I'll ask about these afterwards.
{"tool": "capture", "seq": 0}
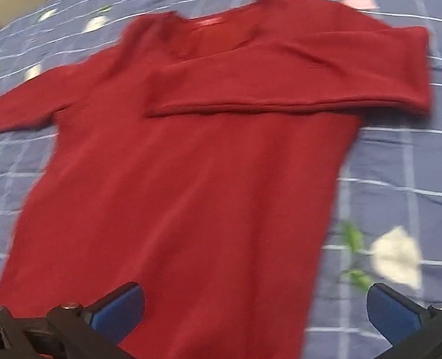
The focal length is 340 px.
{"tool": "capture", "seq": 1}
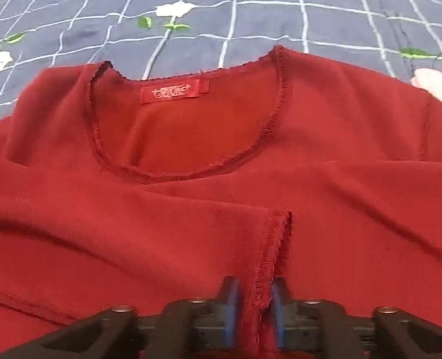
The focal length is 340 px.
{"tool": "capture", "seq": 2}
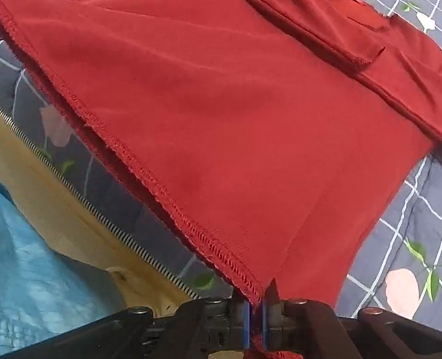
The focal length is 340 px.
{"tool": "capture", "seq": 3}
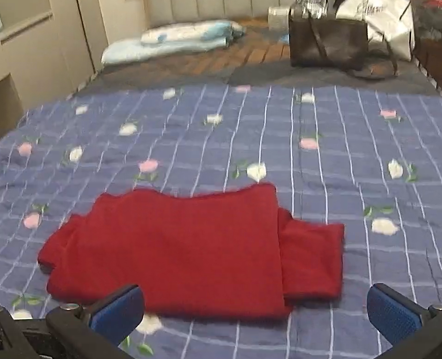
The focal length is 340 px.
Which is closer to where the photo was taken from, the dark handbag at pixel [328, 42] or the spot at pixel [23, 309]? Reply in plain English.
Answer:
The spot at pixel [23, 309] is closer.
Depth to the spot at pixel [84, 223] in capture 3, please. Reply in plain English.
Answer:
That's 66 centimeters.
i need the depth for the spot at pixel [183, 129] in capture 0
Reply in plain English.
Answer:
Estimated at 39 centimeters.
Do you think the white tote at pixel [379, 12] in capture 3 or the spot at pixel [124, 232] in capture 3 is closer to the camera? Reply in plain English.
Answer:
The spot at pixel [124, 232] in capture 3 is closer to the camera.
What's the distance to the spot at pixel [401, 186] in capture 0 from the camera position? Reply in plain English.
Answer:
Approximately 28 centimeters.
